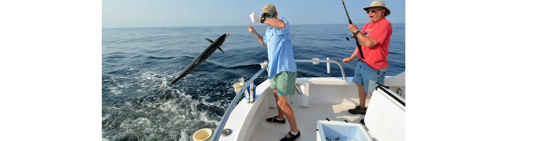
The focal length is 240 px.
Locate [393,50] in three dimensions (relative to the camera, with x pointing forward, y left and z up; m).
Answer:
(12.13, -5.98, 0.96)

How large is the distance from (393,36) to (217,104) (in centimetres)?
1802

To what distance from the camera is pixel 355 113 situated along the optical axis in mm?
3459

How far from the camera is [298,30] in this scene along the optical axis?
1246 inches

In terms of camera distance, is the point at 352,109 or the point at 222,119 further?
the point at 352,109

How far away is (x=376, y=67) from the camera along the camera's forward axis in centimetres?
293

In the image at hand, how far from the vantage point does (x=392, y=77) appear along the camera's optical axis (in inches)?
145

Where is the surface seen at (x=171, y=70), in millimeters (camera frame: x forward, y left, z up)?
(8590, 3622, 13)

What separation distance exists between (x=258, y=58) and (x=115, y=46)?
11847mm

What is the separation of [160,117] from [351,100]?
12.0 ft

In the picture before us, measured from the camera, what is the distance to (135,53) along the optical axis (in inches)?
512

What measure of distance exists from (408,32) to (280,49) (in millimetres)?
1603

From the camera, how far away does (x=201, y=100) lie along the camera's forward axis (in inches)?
224

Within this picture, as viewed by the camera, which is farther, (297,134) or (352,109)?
(352,109)

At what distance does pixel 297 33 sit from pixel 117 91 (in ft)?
69.8

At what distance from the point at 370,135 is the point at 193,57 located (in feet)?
27.7

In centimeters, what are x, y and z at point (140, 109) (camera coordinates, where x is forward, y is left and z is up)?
(519, 286, -87)

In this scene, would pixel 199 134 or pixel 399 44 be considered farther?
pixel 399 44

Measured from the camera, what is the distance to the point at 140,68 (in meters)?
9.24

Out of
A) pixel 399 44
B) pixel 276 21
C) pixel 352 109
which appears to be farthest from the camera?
pixel 399 44

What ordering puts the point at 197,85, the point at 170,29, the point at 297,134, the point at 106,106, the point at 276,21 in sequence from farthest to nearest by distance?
the point at 170,29, the point at 197,85, the point at 106,106, the point at 297,134, the point at 276,21

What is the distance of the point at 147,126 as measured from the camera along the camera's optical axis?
4448mm

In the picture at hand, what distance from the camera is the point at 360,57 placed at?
3.21 meters
